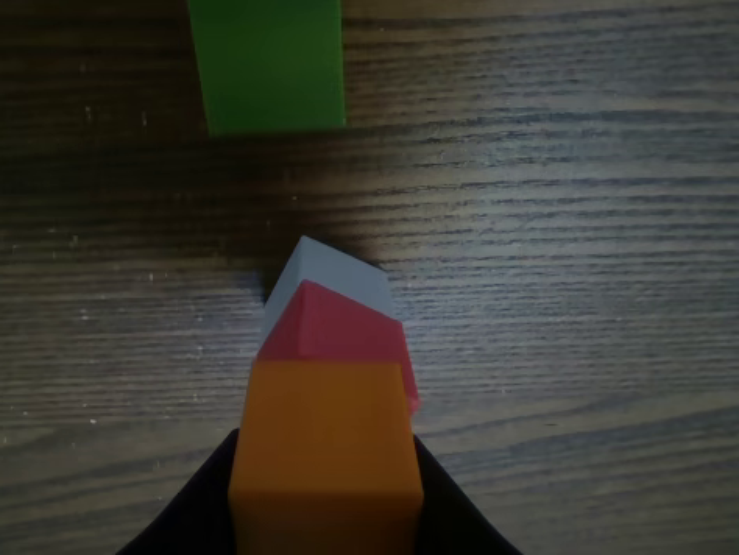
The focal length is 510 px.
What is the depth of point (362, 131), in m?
0.12
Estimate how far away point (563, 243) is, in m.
0.14
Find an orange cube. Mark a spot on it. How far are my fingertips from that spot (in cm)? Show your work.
Where the fingertips would meet: pixel (318, 461), depth ~ 9.7 cm
Orange cube: pixel (325, 498), depth ~ 6.9 cm
Forward = object depth - fingertip depth = 6.9 - 9.7 = -2.8 cm
Right of the fingertips ~ 0.1 cm
Down from the fingertips ~ -0.5 cm
Distance = sqrt(forward**2 + right**2 + down**2) = sqrt((-2.8)**2 + 0.1**2 + (-0.5)**2) = 2.8 cm
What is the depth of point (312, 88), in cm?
9.1
